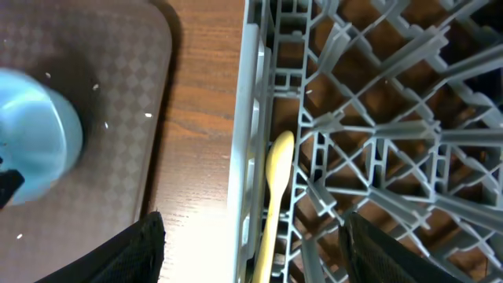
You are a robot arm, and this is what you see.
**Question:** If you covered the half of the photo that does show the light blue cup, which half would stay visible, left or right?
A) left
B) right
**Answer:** B)

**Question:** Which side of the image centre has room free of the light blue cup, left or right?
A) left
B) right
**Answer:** B)

